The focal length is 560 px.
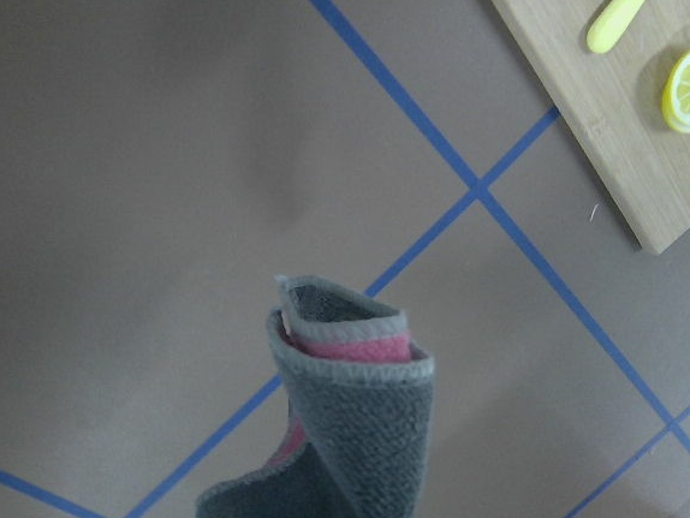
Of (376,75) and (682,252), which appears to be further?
(682,252)

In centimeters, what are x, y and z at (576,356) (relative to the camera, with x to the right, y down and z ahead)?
(21.4, 9.0, 51.8)

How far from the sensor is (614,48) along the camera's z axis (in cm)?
38.9

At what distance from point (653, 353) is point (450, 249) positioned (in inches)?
10.56

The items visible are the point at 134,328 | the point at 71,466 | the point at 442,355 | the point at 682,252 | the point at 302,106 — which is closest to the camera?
the point at 302,106

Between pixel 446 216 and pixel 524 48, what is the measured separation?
0.13 meters

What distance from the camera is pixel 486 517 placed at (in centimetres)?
57.2

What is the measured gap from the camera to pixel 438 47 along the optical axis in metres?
0.37

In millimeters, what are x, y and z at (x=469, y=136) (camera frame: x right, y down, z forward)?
(89, -88, 400)

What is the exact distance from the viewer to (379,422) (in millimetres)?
126

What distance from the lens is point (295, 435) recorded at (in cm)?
17.2

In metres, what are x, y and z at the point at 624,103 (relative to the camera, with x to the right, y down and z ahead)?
(0.204, -0.113, 0.408)

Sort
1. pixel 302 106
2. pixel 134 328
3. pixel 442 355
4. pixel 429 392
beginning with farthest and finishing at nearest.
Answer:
pixel 442 355
pixel 134 328
pixel 302 106
pixel 429 392

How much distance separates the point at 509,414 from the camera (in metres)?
0.52

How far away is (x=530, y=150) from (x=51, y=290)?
1.143 feet

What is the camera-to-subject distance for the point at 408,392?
0.409 ft

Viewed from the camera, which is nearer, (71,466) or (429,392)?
(429,392)

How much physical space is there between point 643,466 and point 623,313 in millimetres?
219

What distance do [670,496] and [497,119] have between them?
532 mm

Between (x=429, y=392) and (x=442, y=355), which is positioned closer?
(x=429, y=392)

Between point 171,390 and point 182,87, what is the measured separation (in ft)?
0.71

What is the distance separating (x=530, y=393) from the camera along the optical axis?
0.52 meters

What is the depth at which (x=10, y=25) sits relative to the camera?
0.30 meters
